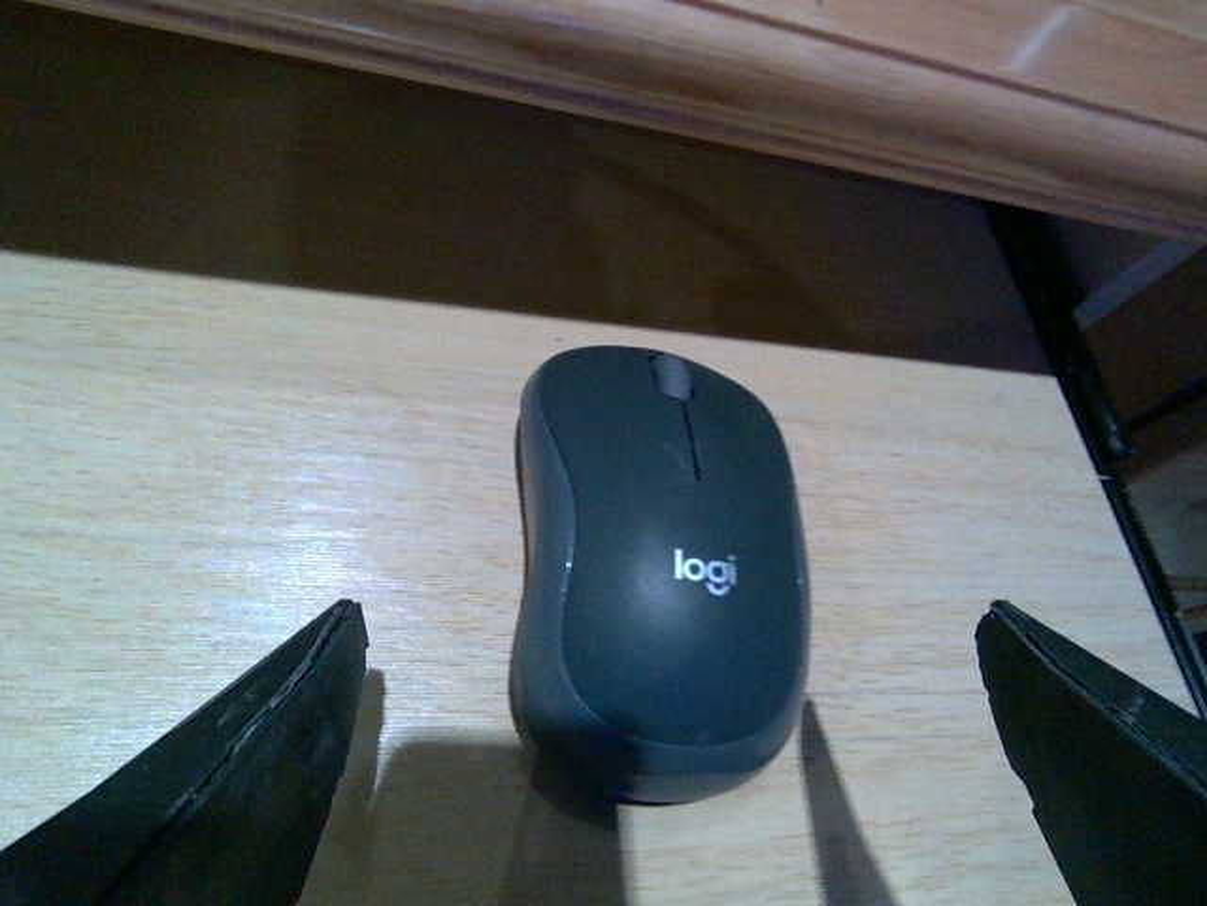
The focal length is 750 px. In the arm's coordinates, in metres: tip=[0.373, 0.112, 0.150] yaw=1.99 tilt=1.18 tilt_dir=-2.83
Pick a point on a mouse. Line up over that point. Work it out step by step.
Mouse: pixel (662, 569)
Going straight down, the gripper lands at: (627, 676)
Error right in the image ≈ 0.005 m
Error up in the image ≈ 0.016 m
Image right, in the arm's axes = (cos(yaw), sin(yaw)) = (cos(1.99), sin(1.99)) = (-0.407, 0.913)
Image up, in the arm's axes = (-sin(yaw), cos(yaw)) = (-0.913, -0.407)
Move = error right · image right + error up · image up = 0.005 · (-0.407, 0.913) + 0.016 · (-0.913, -0.407) = (-0.017, -0.002) m
Goal = tip + move = (0.373, 0.112) + (-0.017, -0.002) = (0.356, 0.110) m
Distance to move = √((-0.017)² + (-0.002)²) = 0.017 m
Lined up before the move (within 0.02 m)? 0.017 < 0.02, so yes
